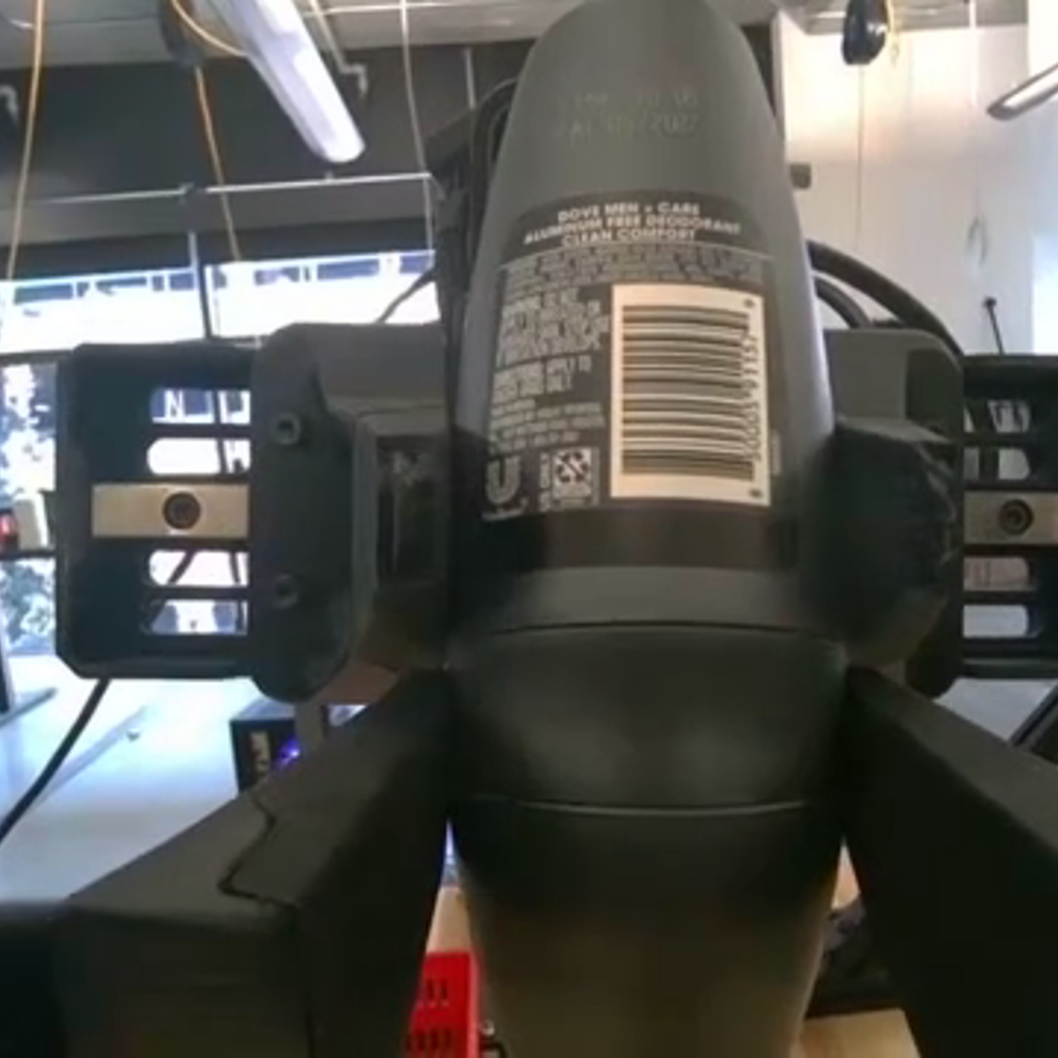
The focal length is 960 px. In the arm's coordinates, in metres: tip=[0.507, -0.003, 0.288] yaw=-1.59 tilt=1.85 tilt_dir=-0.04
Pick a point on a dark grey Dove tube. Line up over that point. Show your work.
Dark grey Dove tube: pixel (636, 442)
Where the gripper would land: (658, 703)
Offset right in the picture ≈ -0.001 m
Offset up in the picture ≈ -0.012 m, after correcting for the viewing angle (in raw pixels, the point is above the landing spot)
Picture right, in the arm's axes = (cos(yaw), sin(yaw)) = (cos(-1.59), sin(-1.59)) = (-0.019, -1.000)
Picture up, in the arm's axes = (-sin(yaw), cos(yaw)) = (1.000, -0.019)
Move = offset right · picture right + offset up · picture up = -0.001 · (-0.019, -1.000) + (-0.012) · (1.000, -0.019) = (-0.012, 0.001) m
Goal = tip + move = (0.507, -0.003) + (-0.012, 0.001) = (0.495, -0.002) m
Length of the move = √((-0.012)² + 0.001²) = 0.012 m
Already lined up (within 0.02 m)? 0.012 < 0.02, so yes
